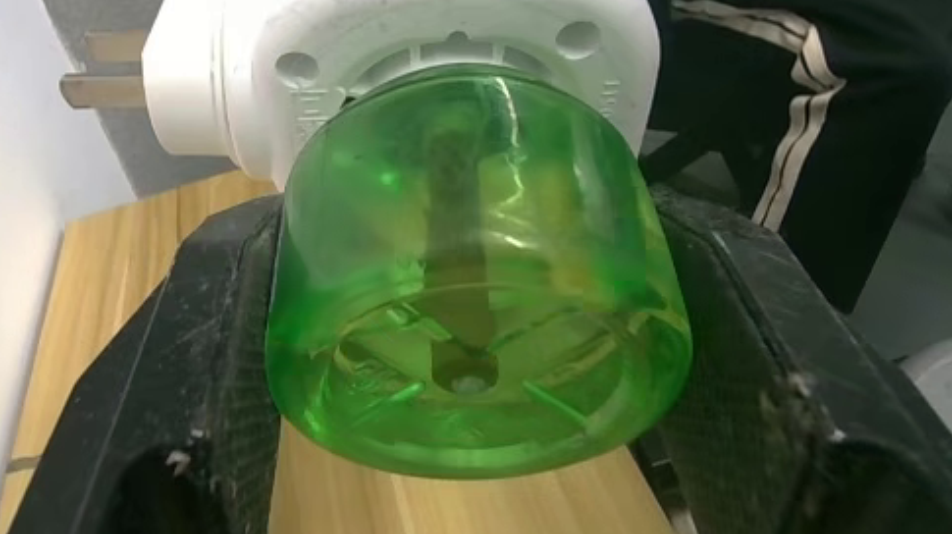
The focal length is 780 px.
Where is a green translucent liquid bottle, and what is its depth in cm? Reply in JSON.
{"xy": [479, 320], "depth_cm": 7.2}
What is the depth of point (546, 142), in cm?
7.7
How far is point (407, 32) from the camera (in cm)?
9.2
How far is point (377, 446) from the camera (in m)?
0.081
